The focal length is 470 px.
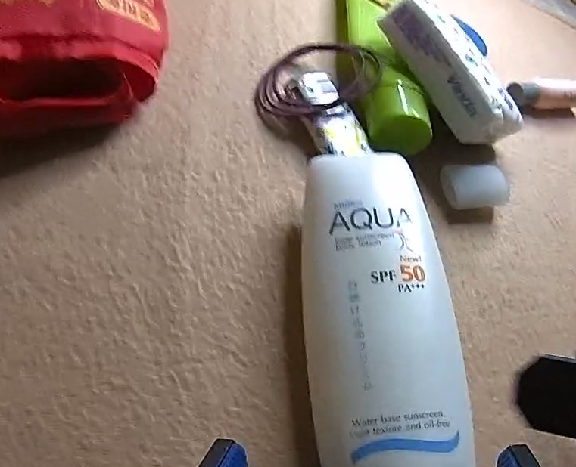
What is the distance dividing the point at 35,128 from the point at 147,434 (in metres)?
0.12

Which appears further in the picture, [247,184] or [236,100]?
[236,100]

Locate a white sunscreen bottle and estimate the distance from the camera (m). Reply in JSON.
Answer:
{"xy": [381, 354], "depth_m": 0.117}

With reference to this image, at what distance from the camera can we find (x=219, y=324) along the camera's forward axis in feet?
0.48

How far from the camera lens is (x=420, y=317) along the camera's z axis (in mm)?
121

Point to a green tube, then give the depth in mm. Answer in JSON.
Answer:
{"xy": [381, 74], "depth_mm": 197}

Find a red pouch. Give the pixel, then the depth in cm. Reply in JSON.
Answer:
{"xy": [48, 44], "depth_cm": 14.7}

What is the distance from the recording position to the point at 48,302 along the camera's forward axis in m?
0.14

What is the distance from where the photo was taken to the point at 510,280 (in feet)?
0.61

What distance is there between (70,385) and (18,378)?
19mm

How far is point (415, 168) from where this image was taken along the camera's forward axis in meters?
0.20

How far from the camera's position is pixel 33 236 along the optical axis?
148 millimetres

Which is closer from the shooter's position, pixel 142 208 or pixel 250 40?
pixel 142 208

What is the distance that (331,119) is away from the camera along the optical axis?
189 millimetres

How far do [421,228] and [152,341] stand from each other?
0.09 metres

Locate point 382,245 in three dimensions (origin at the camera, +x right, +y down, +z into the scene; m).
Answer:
(0.027, 0.003, 0.130)

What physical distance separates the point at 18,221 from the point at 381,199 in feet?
0.41

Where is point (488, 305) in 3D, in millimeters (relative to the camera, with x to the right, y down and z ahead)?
(81, 28, 175)

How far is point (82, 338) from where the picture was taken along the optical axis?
13.5cm

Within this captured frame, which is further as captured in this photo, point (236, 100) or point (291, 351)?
point (236, 100)
